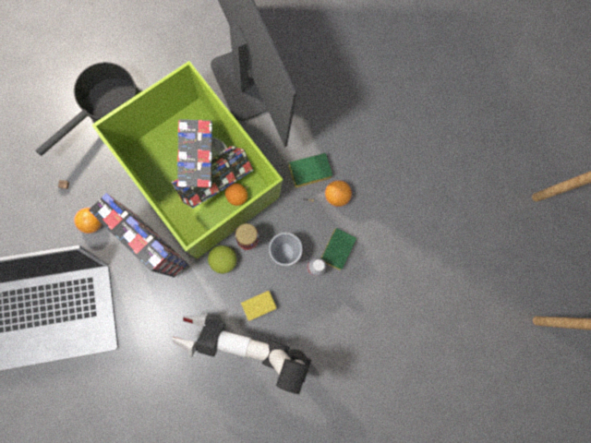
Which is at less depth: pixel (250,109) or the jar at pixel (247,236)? jar at pixel (247,236)
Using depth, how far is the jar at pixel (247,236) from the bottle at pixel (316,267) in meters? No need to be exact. 0.2
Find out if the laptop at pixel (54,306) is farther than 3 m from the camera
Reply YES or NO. NO
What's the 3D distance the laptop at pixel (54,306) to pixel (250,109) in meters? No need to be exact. 0.8
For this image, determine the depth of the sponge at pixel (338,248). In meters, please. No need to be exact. 1.4
